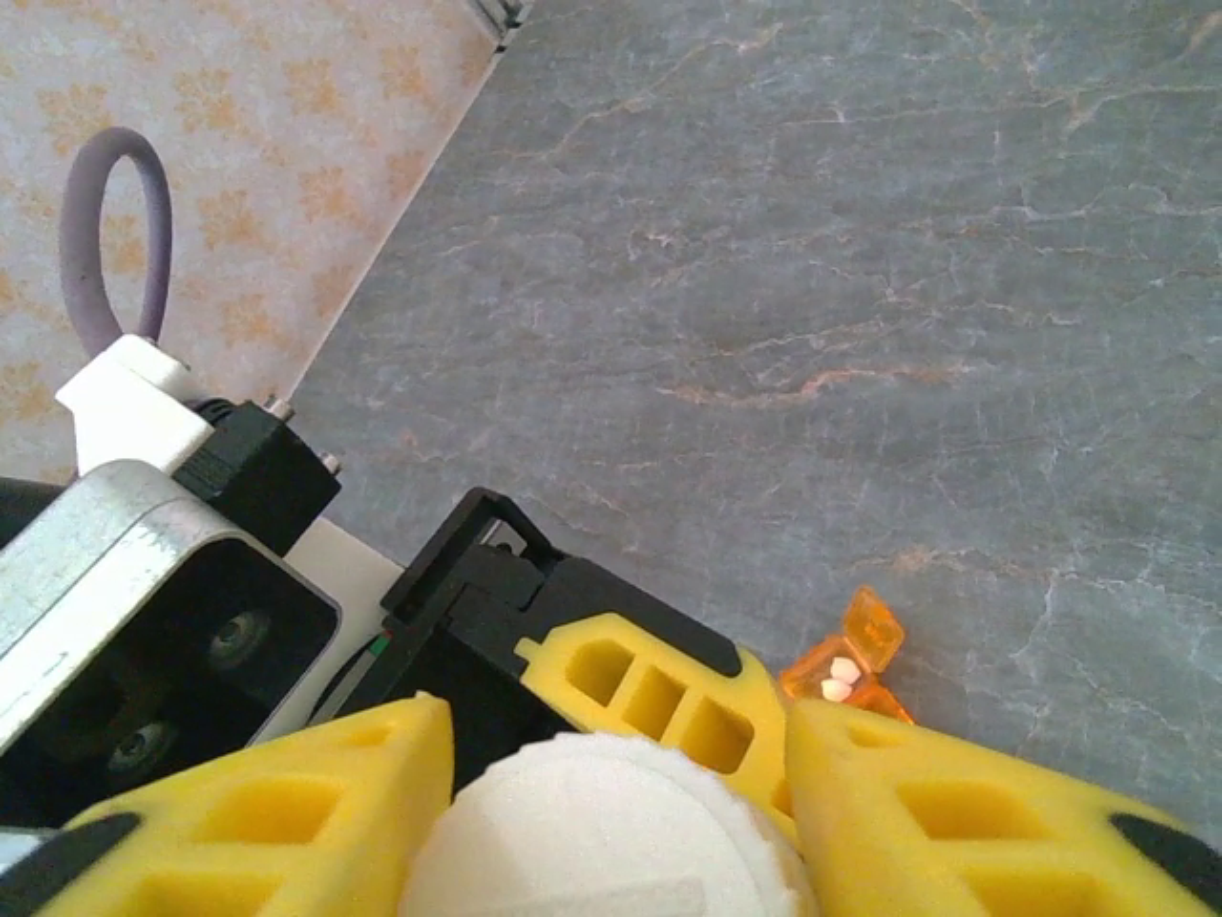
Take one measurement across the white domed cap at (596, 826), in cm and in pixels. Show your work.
Actual span ≈ 3.4 cm
Edge pixels: (436, 826), (772, 826)
Span in the image = 772 − 436 = 336 px
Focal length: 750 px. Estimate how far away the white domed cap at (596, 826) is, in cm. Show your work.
Depth = focal length × actual span / span in the image = 750 × 3.4 / 336 = 7.6 cm
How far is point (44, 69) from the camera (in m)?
0.537
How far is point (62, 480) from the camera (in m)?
0.639
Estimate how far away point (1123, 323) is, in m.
0.356
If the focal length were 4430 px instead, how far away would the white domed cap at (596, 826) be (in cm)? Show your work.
Depth = focal length × actual span / span in the image = 4430 × 3.4 / 336 = 44.8 cm
